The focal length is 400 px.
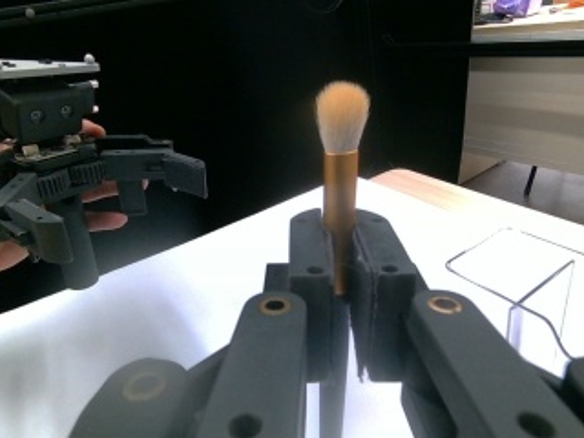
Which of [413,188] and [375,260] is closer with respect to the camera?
[375,260]

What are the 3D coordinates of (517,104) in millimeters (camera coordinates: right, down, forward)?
(821, -416, 1417)

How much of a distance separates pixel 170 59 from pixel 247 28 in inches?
10.53

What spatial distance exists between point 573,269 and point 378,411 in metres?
0.151

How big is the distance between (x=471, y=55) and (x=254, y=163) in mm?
753

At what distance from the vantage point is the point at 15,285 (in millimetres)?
1336

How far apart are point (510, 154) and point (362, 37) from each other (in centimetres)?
73.1

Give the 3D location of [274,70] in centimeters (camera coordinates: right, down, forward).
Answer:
(-5.7, -50.1, 133.4)

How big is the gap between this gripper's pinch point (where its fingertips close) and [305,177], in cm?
142.6

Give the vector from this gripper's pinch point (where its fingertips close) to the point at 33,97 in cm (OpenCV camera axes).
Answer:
(-17.2, -8.2, 13.7)

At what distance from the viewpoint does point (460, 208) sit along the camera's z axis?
1.685 ft

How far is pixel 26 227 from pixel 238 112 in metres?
1.180

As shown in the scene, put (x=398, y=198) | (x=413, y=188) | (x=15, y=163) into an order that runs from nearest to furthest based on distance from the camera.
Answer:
(x=15, y=163)
(x=398, y=198)
(x=413, y=188)

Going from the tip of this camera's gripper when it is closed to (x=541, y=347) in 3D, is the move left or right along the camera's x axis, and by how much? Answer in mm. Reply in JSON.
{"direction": "right", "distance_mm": 110}

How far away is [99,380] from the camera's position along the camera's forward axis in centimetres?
33.8

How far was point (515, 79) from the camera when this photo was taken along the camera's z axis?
138.5cm

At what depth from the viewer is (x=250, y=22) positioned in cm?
125.2

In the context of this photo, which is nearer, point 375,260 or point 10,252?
point 375,260

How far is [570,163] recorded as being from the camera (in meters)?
1.347

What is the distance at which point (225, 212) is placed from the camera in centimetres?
139.9

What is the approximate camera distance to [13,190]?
21.2 cm

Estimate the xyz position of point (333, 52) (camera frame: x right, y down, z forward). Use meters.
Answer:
(0.149, -0.605, 1.428)

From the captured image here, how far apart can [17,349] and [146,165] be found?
0.264 metres

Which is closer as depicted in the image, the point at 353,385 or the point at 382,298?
the point at 382,298

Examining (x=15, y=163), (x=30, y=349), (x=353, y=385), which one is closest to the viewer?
(x=15, y=163)

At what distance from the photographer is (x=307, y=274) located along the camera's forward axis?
0.250 feet

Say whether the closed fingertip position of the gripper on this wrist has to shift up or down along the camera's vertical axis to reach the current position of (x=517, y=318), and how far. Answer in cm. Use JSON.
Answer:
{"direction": "down", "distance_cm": 4.4}
